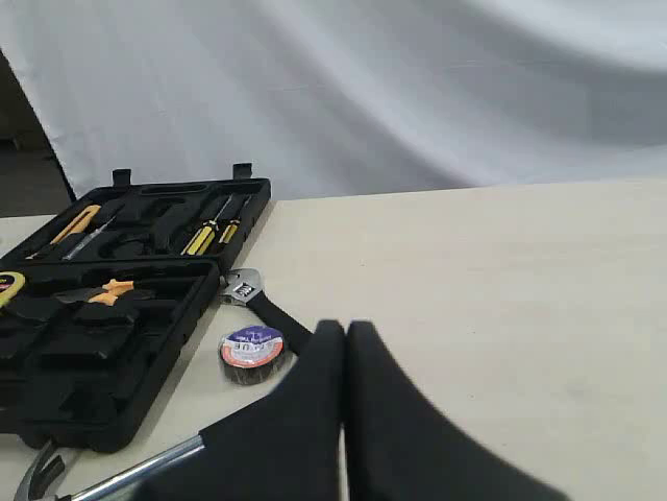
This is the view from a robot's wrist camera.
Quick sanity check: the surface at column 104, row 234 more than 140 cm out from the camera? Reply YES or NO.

NO

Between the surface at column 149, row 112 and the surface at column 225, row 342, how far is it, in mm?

Around 522 mm.

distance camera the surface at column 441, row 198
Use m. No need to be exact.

Looks like 0.64 m.

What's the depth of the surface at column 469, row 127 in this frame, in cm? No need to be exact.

Maybe 73 cm.

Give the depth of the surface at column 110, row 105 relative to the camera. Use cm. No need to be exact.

Roughly 82 cm from the viewpoint.

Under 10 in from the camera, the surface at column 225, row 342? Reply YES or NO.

NO

